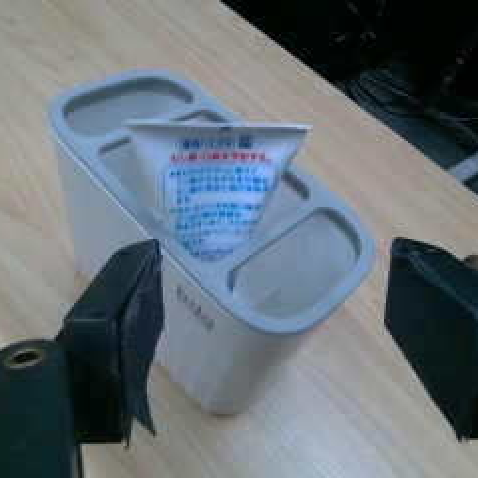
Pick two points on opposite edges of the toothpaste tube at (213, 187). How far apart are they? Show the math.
True size ≈ 5.0 cm
Endpoints: (210, 262), (217, 124)
Size in the image = sqrt((217 - 210)^2 + (262 - 124)^2) = 138 px
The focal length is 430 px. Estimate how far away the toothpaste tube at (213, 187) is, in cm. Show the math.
Depth = focal length * true size / size in the image = 430 * 5.0 / 138 = 15.6 cm
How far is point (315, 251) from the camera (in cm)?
19.6
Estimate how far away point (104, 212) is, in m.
0.186
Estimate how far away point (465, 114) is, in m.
1.958
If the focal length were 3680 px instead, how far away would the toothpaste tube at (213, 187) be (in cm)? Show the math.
Depth = focal length * true size / size in the image = 3680 * 5.0 / 138 = 133.3 cm
